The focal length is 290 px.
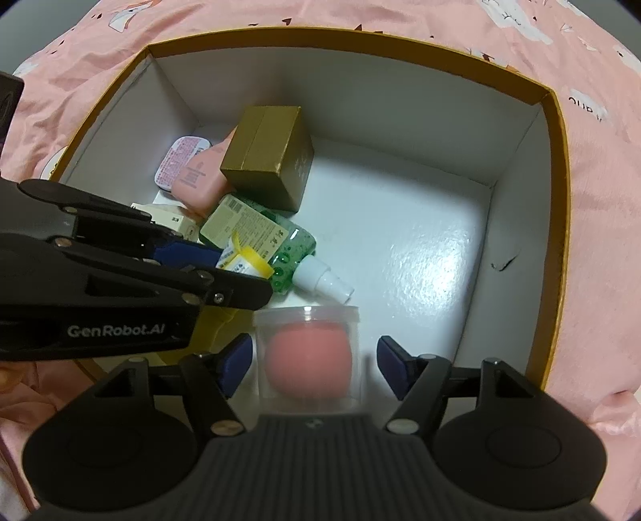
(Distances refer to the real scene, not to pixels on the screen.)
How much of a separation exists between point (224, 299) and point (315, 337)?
0.142ft

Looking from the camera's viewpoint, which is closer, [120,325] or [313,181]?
[120,325]

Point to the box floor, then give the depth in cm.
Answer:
(421, 249), 20.2 cm

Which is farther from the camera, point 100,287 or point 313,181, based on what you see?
point 313,181

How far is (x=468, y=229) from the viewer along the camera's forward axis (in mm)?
199

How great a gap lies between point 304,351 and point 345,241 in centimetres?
10.4

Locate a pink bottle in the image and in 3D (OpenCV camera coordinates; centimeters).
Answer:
(198, 180), at (-8.5, -6.5, 20.2)

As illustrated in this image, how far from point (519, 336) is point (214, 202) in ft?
0.671

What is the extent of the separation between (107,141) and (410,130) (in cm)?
23.0

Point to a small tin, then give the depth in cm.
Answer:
(180, 158), 23.9 cm

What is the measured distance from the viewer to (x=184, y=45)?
16.0 centimetres

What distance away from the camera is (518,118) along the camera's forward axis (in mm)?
131

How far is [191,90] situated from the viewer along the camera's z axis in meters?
0.216

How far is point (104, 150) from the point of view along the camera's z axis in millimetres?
179

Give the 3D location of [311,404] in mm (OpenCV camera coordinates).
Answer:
(-2, 59, 123)

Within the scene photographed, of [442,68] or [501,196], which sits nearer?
[442,68]

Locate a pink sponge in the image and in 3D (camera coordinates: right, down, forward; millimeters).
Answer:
(309, 361), at (-3, 39, 125)

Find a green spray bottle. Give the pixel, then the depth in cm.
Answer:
(281, 249), 19.1 cm

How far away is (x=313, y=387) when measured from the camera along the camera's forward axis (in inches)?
4.84

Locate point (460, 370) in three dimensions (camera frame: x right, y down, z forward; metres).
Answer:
(0.047, 0.033, 0.086)

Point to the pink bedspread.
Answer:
(601, 200)

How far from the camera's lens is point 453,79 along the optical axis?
5.13 inches

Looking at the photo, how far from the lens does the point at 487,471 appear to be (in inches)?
1.55
